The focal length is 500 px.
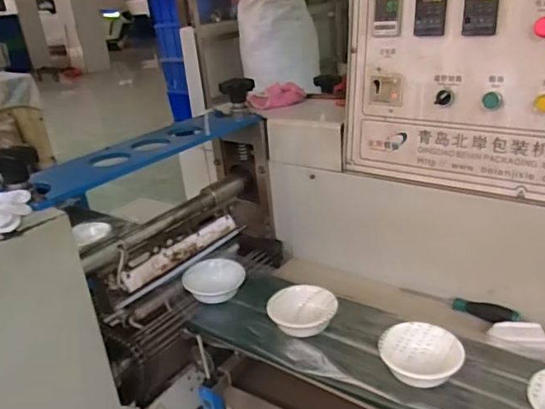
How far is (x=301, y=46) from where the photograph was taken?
269.2 cm

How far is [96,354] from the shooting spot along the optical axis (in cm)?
75.1

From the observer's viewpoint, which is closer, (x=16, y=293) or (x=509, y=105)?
(x=16, y=293)

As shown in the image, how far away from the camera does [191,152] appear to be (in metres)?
1.22

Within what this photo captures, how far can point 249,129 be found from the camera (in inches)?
42.40

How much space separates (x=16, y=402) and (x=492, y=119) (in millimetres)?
800

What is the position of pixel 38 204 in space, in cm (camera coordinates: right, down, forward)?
(-33.0, -0.1, 71.7)

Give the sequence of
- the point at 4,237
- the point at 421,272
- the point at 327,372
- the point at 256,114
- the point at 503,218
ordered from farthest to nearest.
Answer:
the point at 256,114
the point at 421,272
the point at 503,218
the point at 327,372
the point at 4,237

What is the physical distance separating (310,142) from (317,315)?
0.37m

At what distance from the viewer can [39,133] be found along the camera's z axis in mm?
1621

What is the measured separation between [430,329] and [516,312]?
207 millimetres

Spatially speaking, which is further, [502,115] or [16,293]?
[502,115]

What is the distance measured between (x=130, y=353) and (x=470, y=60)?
0.72m

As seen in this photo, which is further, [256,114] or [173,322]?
[256,114]

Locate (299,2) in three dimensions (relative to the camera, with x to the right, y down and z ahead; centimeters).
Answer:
(14.3, -105.8, 263.7)

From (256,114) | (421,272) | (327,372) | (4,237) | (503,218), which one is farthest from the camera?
(256,114)

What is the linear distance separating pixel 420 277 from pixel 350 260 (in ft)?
0.52

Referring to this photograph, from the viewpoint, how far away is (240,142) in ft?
3.60

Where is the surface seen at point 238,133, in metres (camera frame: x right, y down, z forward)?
(-0.073, -0.154, 1.092)

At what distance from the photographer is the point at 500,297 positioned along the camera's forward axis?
0.85m

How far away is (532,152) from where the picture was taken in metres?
0.77

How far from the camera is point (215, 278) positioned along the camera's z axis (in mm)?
927

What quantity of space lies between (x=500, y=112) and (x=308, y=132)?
0.36 m
